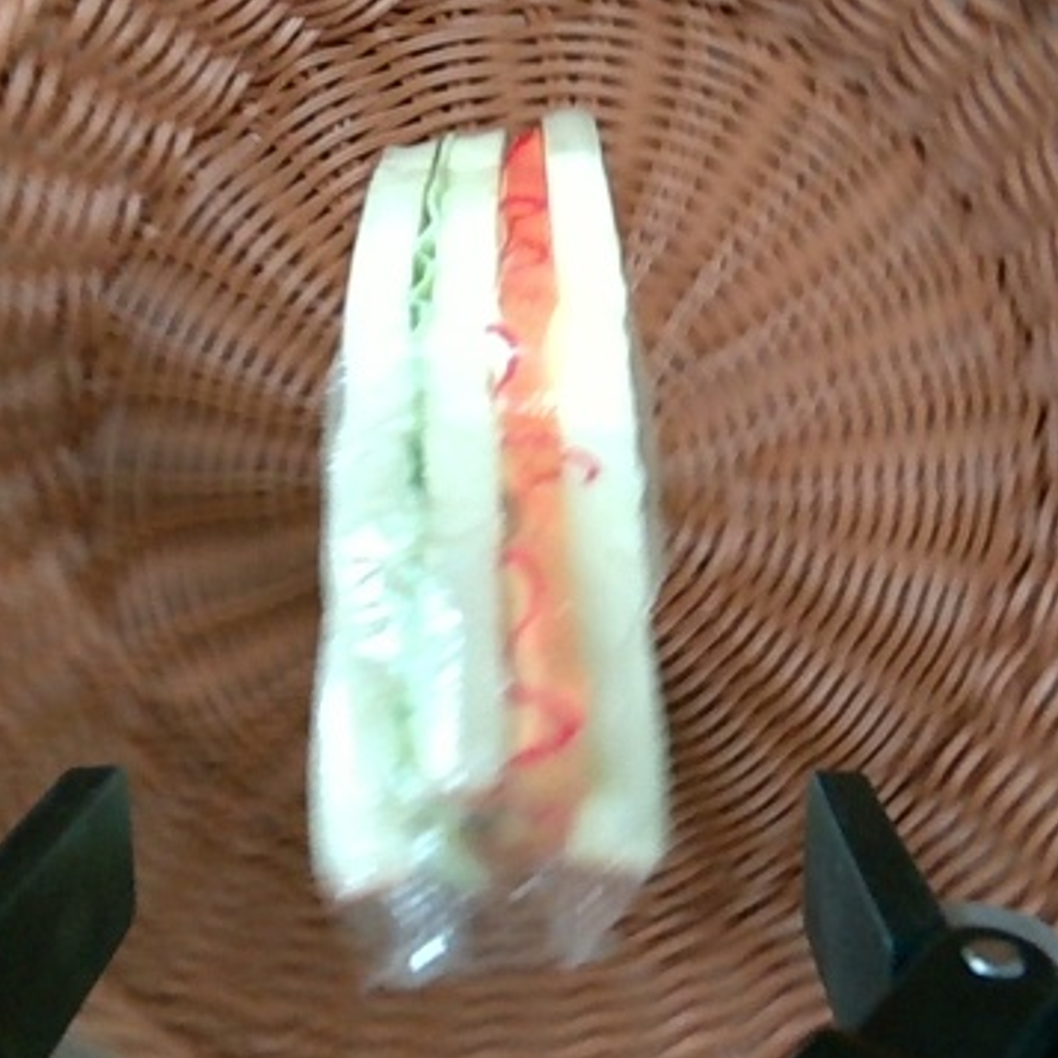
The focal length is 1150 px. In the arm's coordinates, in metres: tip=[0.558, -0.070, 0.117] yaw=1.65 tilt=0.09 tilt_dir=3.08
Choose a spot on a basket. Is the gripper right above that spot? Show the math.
Basket: at (970, 351)
Where the gripper would land: (477, 789)
Error right in the picture ≈ 0.107 m
Error up in the picture ≈ 0.060 m
Picture right, in the arm's axes = (cos(yaw), sin(yaw)) = (cos(1.65), sin(1.65)) = (-0.079, 0.997)
Picture up, in the arm's axes = (-sin(yaw), cos(yaw)) = (-0.997, -0.079)
Move = error right * picture right + error up * picture up = 0.107 * (-0.079, 0.997) + 0.060 * (-0.997, -0.079) = (-0.068, 0.102) m
Goal = tip + move = (0.558, -0.070) + (-0.068, 0.102) = (0.490, 0.032) m
Length of the move = sqrt((-0.068)^2 + 0.102^2) = 0.123 m
Lined up (within 0.02 m)? 0.123 >= 0.02, so no
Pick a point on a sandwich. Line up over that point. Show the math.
Sandwich: at (493, 555)
Where the gripper would land: (477, 789)
Error right in the picture ≈ 0.003 m
Error up in the picture ≈ 0.032 m
Picture right, in the arm's axes = (cos(yaw), sin(yaw)) = (cos(1.65), sin(1.65)) = (-0.079, 0.997)
Picture up, in the arm's axes = (-sin(yaw), cos(yaw)) = (-0.997, -0.079)
Move = error right * picture right + error up * picture up = 0.003 * (-0.079, 0.997) + 0.032 * (-0.997, -0.079) = (-0.032, 0.000) m
Goal = tip + move = (0.558, -0.070) + (-0.032, 0.000) = (0.526, -0.070) m
Length of the move = sqrt((-0.032)^2 + 0.000^2) = 0.032 m
Already lined up (within 0.02 m)? 0.032 >= 0.02, so no
